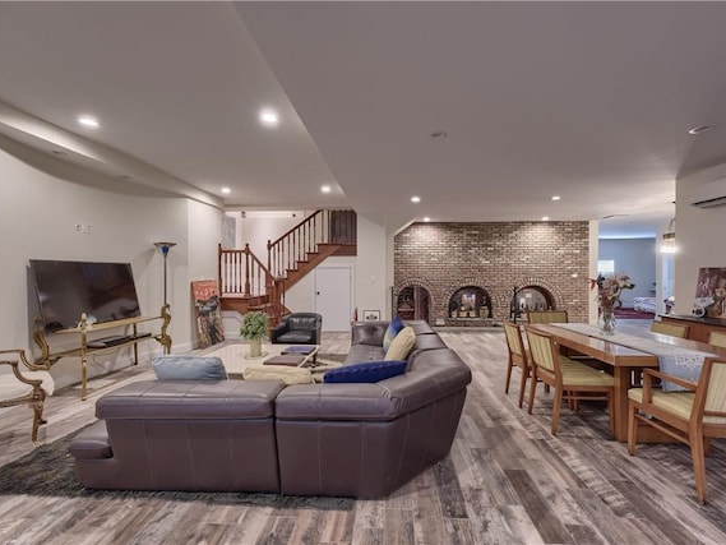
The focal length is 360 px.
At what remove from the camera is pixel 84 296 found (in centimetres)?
465

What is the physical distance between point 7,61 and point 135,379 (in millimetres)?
3656

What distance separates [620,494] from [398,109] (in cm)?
295

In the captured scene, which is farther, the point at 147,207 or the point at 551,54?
the point at 147,207

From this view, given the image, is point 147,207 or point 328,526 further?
point 147,207

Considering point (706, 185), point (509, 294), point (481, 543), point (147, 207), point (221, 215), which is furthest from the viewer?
point (509, 294)

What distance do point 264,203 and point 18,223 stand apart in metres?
4.23

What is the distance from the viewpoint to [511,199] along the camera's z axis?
5993 mm

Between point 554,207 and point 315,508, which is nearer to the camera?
point 315,508

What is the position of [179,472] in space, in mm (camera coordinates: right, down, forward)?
(-1125, 1232, 2281)

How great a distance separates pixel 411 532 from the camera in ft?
6.32

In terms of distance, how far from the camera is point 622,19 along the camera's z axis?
1657 mm

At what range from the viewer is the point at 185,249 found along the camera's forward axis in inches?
251

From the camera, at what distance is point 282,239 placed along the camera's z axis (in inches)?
346

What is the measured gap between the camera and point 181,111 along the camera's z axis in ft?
11.2

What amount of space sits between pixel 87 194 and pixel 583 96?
569cm

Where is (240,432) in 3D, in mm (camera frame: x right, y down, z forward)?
(-717, 939, 2168)

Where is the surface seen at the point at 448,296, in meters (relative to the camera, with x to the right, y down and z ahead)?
(2.20, 0.62, 9.14)

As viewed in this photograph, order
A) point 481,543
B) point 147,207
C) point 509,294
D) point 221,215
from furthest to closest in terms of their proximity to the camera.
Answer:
1. point 509,294
2. point 221,215
3. point 147,207
4. point 481,543

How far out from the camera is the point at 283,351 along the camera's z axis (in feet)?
15.2

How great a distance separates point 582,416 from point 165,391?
361cm

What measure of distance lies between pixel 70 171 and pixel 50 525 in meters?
4.17

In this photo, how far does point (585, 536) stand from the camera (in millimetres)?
1862
